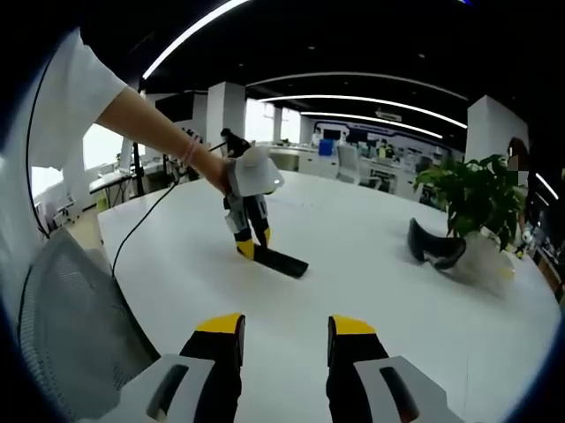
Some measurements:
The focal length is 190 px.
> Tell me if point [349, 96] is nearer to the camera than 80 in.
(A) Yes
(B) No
(B)
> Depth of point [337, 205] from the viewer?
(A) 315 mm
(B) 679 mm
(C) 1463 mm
(B)
